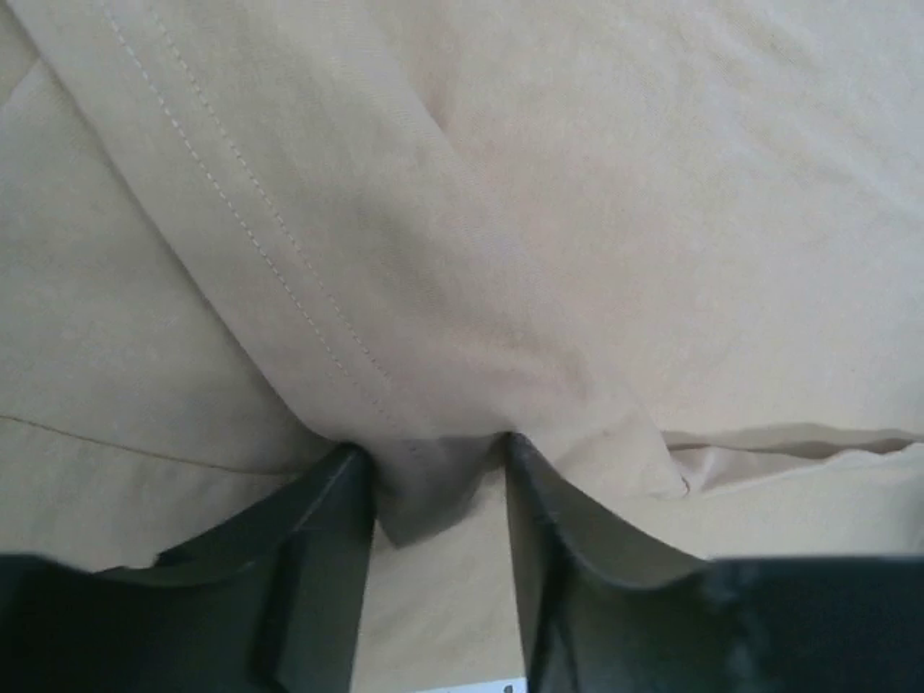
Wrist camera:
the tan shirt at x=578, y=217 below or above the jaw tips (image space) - Above.
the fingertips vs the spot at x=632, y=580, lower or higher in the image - Higher.
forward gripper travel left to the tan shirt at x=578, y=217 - 60mm.
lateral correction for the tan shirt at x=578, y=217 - Right by 40mm.
